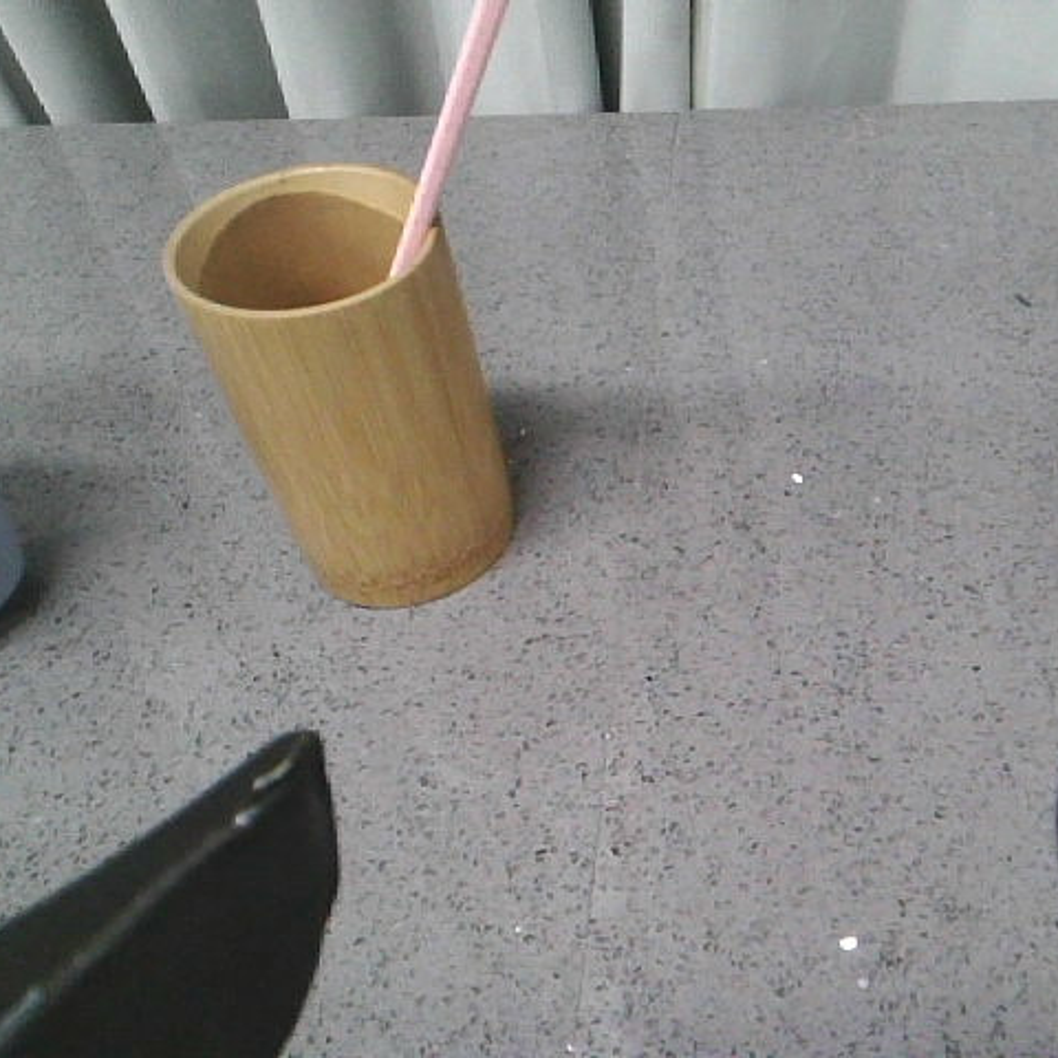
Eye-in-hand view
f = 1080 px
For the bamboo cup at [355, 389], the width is 7 centimeters.
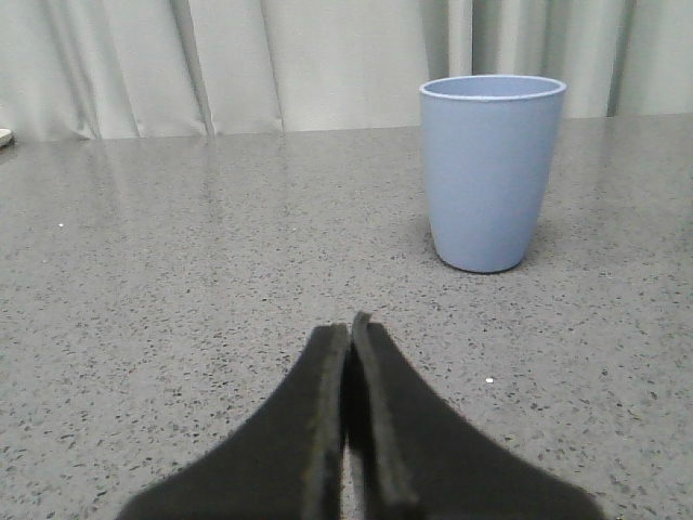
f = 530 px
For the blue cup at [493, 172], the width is 7 centimeters.
